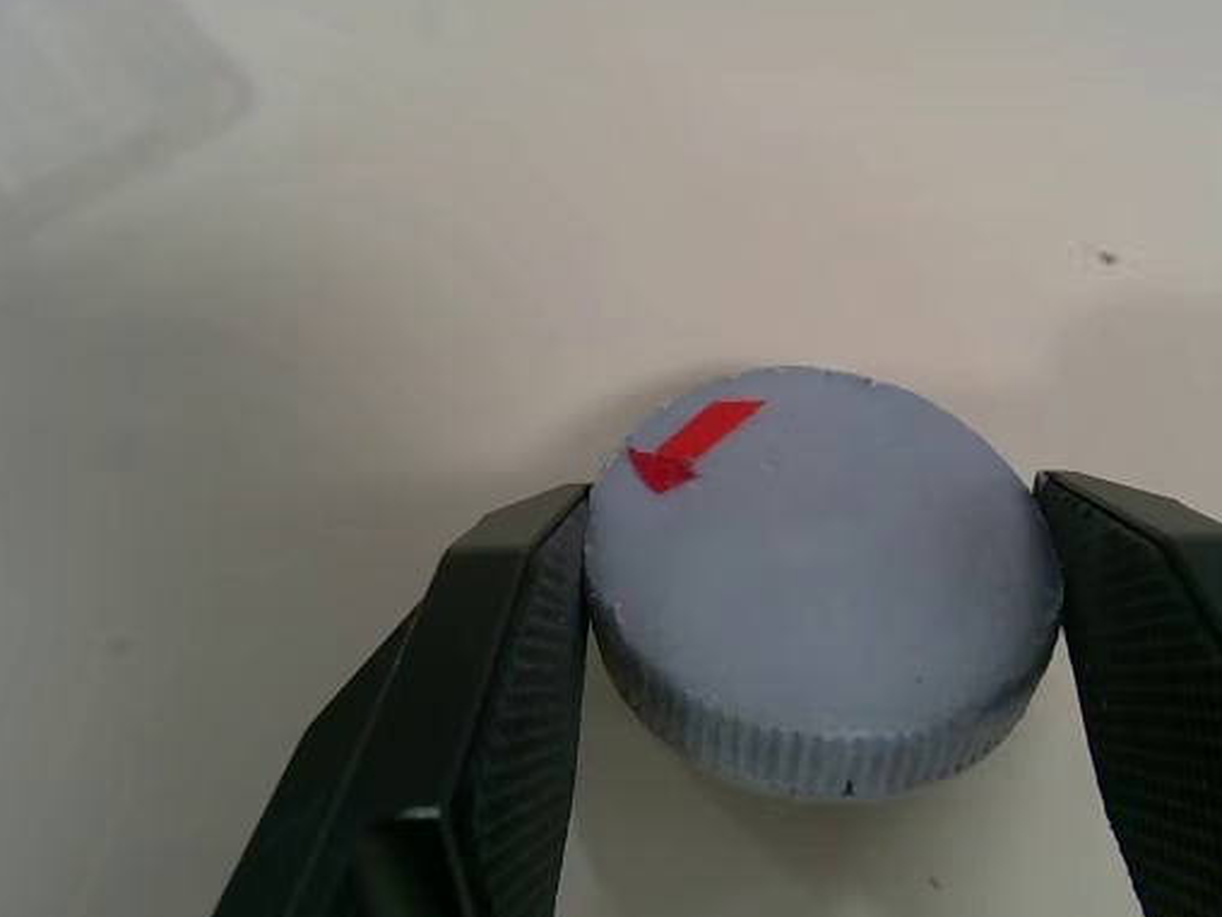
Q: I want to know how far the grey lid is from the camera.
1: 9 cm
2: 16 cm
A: 1
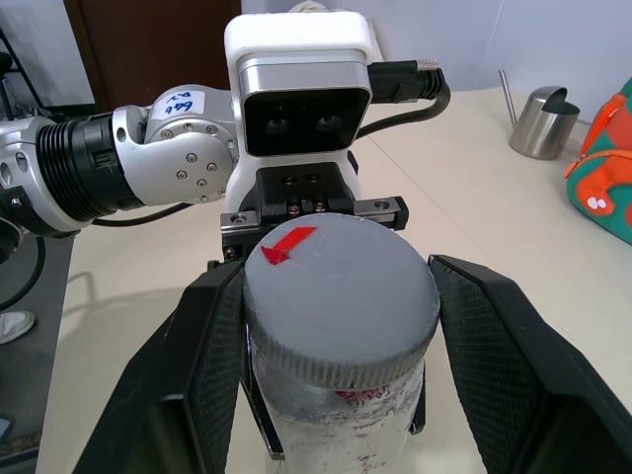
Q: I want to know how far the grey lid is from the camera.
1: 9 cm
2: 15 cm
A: 1
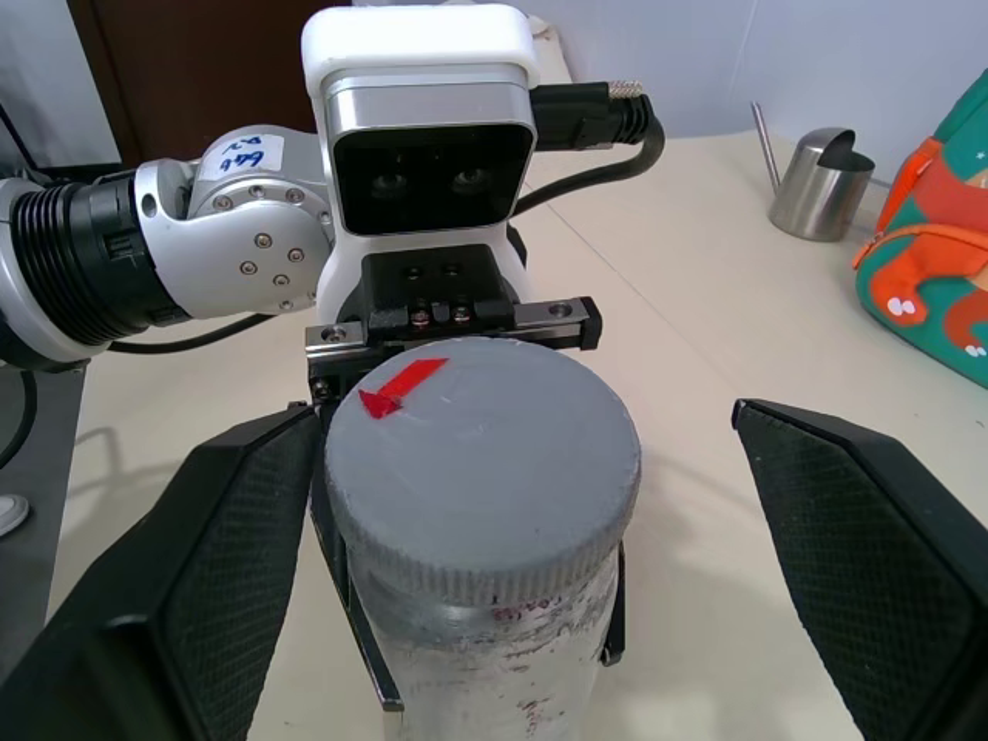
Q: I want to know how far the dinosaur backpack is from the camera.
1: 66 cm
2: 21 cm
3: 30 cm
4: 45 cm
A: 4
